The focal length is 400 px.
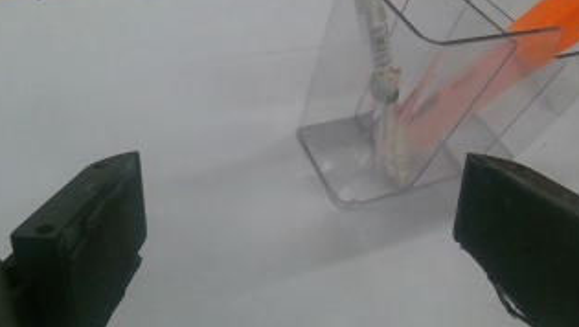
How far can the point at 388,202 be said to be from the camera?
215 mm

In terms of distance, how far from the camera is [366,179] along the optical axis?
0.710 feet

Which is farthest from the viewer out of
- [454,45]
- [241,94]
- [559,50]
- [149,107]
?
[241,94]

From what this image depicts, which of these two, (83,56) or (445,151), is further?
(83,56)

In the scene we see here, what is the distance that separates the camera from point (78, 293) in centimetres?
6.4

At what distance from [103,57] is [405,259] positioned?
0.215 m

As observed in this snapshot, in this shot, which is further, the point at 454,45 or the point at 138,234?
the point at 454,45

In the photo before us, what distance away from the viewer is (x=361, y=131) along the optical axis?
20.2 cm

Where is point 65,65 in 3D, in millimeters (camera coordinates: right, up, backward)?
(-139, 61, -237)

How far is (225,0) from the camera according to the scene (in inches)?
12.28

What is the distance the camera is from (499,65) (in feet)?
0.509

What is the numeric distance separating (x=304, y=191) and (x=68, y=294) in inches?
6.06

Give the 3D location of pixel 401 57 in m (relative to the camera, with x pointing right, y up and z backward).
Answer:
(0.040, 0.038, -0.146)

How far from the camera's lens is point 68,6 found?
0.899 ft

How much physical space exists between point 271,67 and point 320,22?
0.072 m

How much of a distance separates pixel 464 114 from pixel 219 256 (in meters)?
0.124

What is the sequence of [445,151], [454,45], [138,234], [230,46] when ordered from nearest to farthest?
[138,234] < [454,45] < [445,151] < [230,46]

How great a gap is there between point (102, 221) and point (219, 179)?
5.21 inches

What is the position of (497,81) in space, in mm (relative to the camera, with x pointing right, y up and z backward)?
(82, 32, -165)

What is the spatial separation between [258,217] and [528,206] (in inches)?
5.12

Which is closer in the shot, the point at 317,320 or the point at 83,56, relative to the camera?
the point at 317,320

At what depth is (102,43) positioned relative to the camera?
0.256m

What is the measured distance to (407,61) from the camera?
144mm
